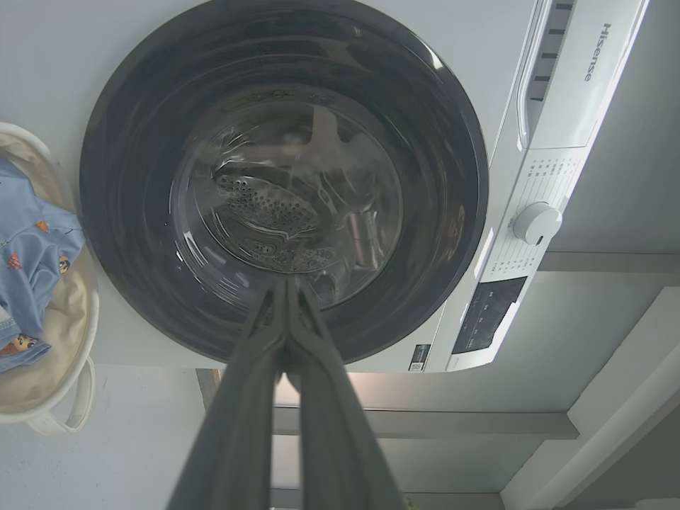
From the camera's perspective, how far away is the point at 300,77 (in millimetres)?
350

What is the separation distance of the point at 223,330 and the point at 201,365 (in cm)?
14.6

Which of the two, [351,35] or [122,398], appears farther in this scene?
[122,398]

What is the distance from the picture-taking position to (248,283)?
1.718 ft

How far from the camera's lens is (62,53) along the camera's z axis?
0.323 meters

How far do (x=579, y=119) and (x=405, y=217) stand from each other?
0.213 meters

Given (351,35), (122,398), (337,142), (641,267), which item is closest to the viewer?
(351,35)

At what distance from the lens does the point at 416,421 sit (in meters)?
2.314

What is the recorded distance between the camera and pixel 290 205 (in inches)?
18.56

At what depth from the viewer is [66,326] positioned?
43.6 centimetres

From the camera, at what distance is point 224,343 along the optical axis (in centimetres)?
51.4

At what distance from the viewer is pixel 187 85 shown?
1.084 feet

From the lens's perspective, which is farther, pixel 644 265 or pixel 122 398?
pixel 644 265

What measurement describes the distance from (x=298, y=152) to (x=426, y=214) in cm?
17.5

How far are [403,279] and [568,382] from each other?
90.99 inches

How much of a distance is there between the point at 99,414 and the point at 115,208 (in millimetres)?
730

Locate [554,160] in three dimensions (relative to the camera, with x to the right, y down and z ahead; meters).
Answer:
(0.246, -0.110, 0.435)

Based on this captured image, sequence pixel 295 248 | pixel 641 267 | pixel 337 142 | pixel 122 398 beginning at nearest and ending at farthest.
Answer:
1. pixel 337 142
2. pixel 295 248
3. pixel 122 398
4. pixel 641 267

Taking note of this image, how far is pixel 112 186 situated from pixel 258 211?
0.592 ft

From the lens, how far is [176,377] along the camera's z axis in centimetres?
137.3

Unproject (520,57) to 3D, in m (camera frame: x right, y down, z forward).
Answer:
(0.178, -0.196, 0.364)

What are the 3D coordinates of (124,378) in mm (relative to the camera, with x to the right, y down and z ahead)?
(-629, 364, 954)

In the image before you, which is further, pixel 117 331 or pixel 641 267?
pixel 641 267
